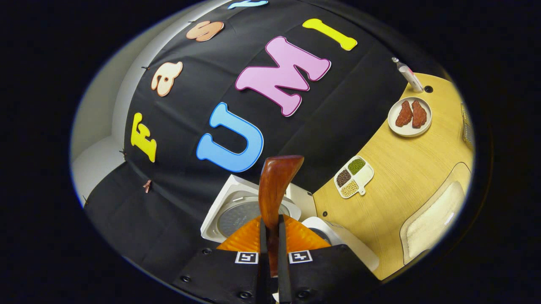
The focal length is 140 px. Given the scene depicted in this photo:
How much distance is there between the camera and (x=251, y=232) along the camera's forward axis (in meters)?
0.098

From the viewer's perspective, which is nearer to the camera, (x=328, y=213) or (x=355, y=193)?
(x=355, y=193)

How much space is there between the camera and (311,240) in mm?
80

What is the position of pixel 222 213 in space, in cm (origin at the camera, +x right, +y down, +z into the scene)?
(-11.5, 15.8, 28.1)

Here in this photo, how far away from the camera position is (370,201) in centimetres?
33.0

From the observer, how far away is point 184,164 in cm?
66.2

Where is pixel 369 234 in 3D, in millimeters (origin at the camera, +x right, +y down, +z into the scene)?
(285, 262, 252)

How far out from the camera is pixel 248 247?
74mm

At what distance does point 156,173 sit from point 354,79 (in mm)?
1254

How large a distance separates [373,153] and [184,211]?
43.33 inches

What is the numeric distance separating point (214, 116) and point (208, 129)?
8.3cm

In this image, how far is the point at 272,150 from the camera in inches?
24.83

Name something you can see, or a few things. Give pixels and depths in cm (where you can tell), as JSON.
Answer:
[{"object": "cooker", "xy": [338, 240], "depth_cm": 21.2}, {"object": "spoon", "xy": [274, 190], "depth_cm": 10.1}, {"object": "slim upright bottle", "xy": [409, 76]}, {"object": "round plate", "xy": [410, 117]}, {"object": "pale tray", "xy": [431, 219]}, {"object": "open lid", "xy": [241, 211], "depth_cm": 29.5}]

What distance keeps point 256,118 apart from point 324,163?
409 millimetres

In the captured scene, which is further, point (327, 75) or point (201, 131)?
point (201, 131)

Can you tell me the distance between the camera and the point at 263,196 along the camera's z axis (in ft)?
0.341

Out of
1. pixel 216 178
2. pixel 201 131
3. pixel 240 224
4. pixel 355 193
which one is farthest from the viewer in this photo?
pixel 216 178

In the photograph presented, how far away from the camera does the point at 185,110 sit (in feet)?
1.827
